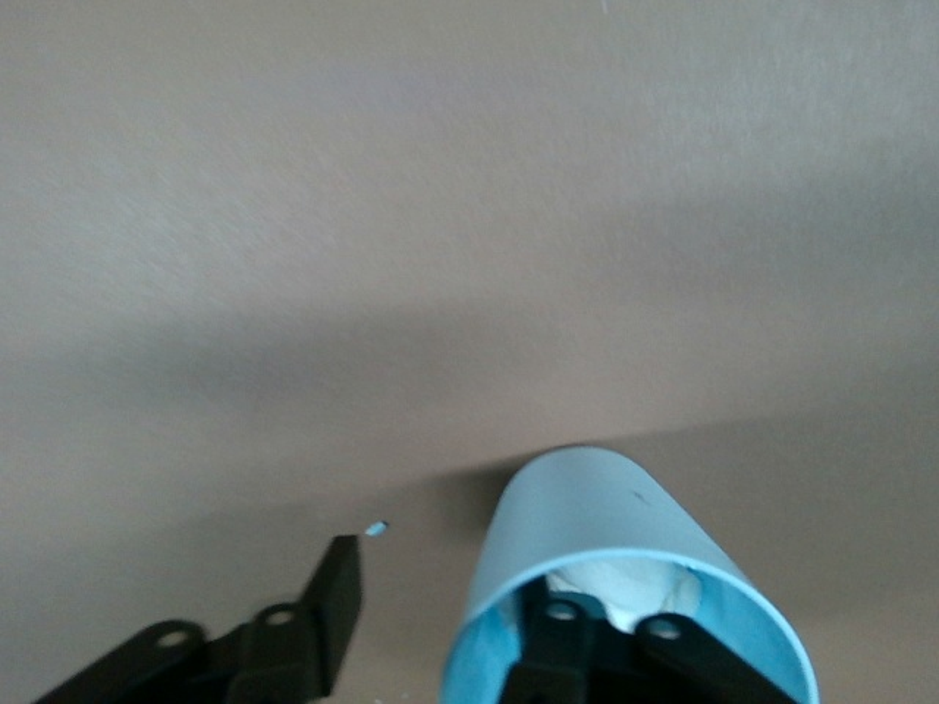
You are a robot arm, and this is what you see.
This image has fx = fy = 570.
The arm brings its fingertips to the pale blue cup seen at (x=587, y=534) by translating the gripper 3.6 centimeters to the right, 2.4 centimeters up and 3.6 centimeters back.
